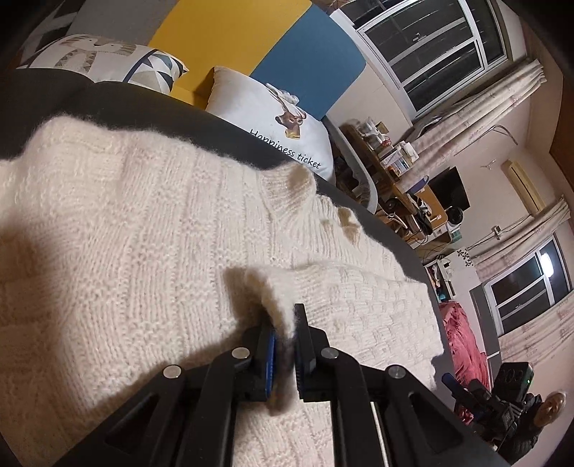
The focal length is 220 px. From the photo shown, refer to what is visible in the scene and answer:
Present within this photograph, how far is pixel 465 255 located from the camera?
2056 millimetres

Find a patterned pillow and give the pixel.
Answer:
(104, 61)

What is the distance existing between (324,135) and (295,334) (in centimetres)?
80.8

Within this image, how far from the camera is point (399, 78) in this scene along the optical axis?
93.5 cm

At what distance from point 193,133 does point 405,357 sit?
31.4 centimetres

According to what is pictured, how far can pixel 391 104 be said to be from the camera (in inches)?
41.85

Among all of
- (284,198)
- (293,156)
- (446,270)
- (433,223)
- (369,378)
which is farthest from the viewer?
(446,270)

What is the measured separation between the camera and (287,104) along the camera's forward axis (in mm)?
601

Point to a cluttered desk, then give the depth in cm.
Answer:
[390,181], 95.7 cm

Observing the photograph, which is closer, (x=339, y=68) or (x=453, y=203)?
(x=339, y=68)

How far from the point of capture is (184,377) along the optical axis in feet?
0.201

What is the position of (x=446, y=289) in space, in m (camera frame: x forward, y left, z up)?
(2.061, -1.949, -0.453)

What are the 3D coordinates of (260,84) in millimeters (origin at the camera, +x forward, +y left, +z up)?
(542, 69, 515)

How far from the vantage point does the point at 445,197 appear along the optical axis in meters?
1.895

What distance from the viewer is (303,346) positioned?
0.082m

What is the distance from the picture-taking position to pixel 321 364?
73mm

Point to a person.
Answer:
(531,417)

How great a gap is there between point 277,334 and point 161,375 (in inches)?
2.16

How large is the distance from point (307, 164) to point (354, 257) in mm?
521

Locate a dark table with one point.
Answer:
(108, 97)

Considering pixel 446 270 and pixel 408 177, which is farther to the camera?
pixel 446 270

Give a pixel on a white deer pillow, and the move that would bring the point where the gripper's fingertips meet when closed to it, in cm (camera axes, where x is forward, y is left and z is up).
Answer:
(276,115), offset (42.6, 1.6, 42.8)

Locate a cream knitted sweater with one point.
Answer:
(144, 223)
